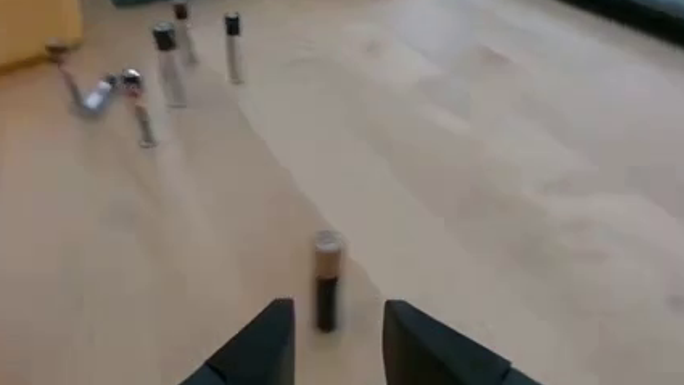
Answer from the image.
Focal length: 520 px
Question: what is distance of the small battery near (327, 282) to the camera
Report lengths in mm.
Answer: around 176 mm

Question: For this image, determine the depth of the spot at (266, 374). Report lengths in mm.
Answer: around 69 mm

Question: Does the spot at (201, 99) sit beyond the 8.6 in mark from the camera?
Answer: yes

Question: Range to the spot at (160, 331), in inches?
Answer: around 7.5 in

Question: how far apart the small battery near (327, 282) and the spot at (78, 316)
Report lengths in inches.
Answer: around 4.0 in

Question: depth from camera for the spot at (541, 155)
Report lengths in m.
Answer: around 0.285 m

